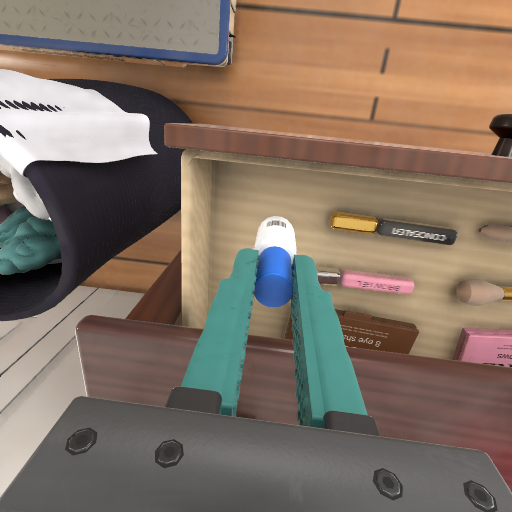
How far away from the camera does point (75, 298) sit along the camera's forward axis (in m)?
1.026

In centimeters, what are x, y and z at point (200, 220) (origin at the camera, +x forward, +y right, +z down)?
(26.4, -4.8, -3.1)

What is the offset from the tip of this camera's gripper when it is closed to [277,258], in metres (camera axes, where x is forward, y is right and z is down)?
(-0.012, 0.001, -0.004)

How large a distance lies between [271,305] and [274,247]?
0.036 m

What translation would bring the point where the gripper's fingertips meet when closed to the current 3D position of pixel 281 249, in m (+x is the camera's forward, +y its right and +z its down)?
(0.001, 0.004, -0.009)

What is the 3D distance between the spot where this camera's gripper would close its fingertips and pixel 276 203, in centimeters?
14.4

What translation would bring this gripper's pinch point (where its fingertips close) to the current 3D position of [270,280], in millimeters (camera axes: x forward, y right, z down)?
(-26, -3, 6)

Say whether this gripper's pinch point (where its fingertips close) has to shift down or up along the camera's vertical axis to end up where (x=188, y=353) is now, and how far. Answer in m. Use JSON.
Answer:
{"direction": "down", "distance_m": 0.067}

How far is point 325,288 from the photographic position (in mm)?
333

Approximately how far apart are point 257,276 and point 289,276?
0.051ft

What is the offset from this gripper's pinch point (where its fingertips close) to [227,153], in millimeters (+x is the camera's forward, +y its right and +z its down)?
(43, -30, -77)

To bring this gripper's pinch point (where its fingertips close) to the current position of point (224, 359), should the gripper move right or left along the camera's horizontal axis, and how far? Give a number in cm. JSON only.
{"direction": "left", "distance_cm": 1.9}

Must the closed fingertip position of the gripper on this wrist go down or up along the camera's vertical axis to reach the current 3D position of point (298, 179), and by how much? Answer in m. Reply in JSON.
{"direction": "up", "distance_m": 0.078}

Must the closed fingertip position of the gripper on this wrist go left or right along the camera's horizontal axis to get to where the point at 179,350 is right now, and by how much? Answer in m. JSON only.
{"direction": "left", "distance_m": 0.067}

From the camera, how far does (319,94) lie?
0.818 metres

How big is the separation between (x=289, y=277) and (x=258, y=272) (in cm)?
1.6

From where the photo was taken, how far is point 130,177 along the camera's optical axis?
0.422 meters

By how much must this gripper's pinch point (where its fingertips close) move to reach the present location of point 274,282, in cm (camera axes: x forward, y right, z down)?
(-2.6, -0.2, 0.7)

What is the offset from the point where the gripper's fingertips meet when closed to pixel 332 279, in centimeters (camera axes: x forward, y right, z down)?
(14.2, 6.8, 1.9)

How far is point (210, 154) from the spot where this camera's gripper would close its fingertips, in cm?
9.7
